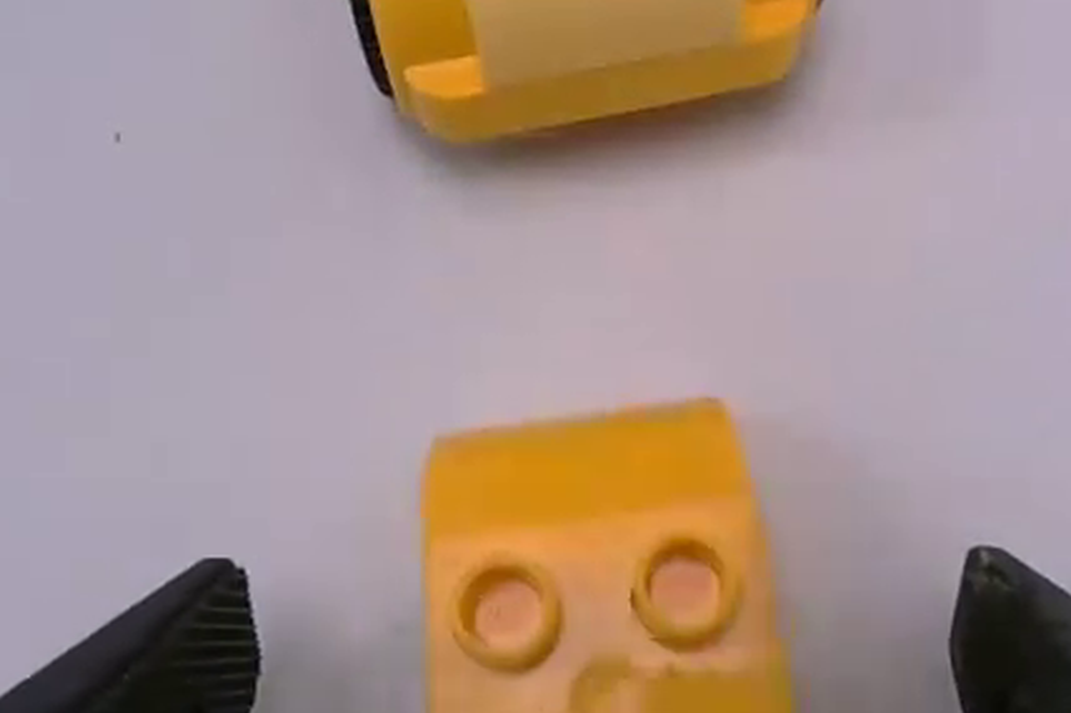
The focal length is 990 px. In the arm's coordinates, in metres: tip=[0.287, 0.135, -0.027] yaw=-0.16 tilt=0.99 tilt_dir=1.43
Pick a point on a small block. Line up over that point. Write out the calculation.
Small block: pixel (601, 616)
Going straight down, the gripper lands at: (600, 609)
Offset right in the image ≈ 0.001 m
Offset up in the image ≈ -0.003 m
Image right, in the arm's axes = (cos(yaw), sin(yaw)) = (cos(-0.16), sin(-0.16)) = (0.987, -0.159)
Image up, in the arm's axes = (-sin(yaw), cos(yaw)) = (0.159, 0.987)
Move = offset right × image right + offset up × image up = 0.001 × (0.987, -0.159) + (-0.003) × (0.159, 0.987) = (0.001, -0.003) m
Target = tip + move = (0.287, 0.135) + (0.001, -0.003) = (0.288, 0.132) m
Distance to move = √(0.001² + (-0.003)²) = 0.003 m
Lined up to begin with (within 0.02 m)? 0.003 < 0.02, so yes
